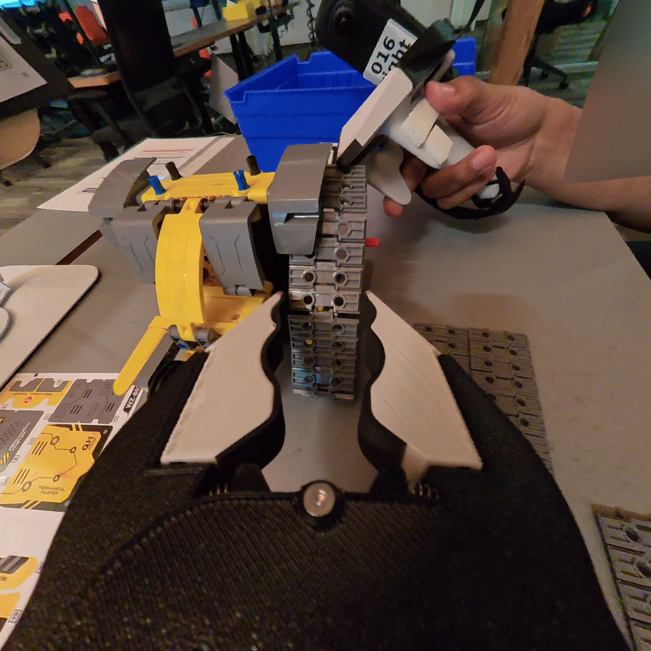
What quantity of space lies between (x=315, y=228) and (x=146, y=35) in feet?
7.15

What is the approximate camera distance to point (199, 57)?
7.037 feet

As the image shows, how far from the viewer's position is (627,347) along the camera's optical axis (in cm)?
19.0

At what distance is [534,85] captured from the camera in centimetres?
263.6

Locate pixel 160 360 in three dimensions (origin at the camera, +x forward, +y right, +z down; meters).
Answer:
(0.138, -0.083, 0.017)

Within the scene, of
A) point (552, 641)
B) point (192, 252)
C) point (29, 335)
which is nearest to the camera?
point (552, 641)

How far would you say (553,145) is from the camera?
0.23m

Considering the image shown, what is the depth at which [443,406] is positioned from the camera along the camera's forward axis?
7.6 cm

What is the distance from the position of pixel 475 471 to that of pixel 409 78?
0.643 ft

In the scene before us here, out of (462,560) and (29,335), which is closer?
(462,560)

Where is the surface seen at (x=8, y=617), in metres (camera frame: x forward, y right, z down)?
(0.139, -0.160, 0.146)

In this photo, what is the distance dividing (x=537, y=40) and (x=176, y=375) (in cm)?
401.7

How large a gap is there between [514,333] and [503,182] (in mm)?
117

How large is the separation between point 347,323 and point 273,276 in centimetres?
5.1

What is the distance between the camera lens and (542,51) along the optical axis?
2763 millimetres

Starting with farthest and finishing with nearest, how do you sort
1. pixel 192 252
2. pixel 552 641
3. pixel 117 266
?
pixel 117 266
pixel 192 252
pixel 552 641

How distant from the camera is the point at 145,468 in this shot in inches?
2.38

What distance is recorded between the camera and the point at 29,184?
2.56 m

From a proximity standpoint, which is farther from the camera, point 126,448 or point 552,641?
point 126,448

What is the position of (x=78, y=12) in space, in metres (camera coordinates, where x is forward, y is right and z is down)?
(1.870, -1.700, -2.151)

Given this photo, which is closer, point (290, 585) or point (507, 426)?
point (290, 585)

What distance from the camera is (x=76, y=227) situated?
0.39m

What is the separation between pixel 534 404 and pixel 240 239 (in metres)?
0.19
